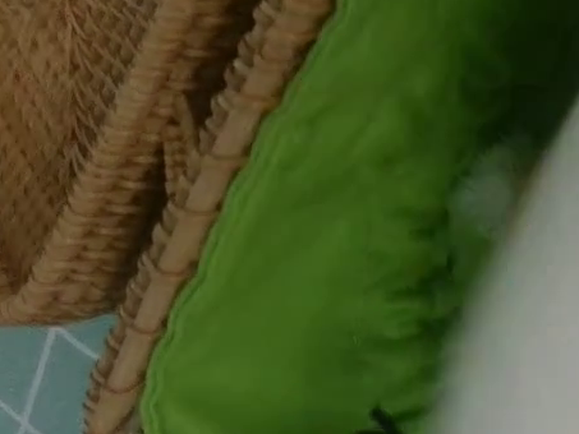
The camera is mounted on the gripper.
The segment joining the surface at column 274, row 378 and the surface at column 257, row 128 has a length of six centimetres.
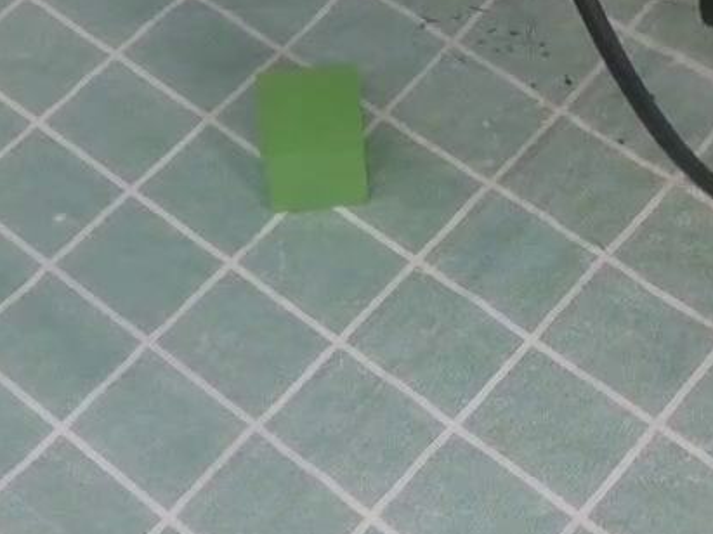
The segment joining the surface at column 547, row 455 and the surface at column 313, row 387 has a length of eight centimetres.
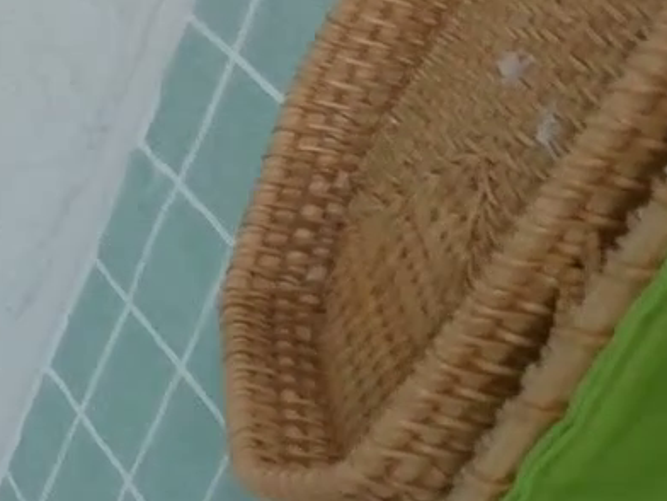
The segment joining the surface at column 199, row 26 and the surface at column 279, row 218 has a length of twenty centimetres.
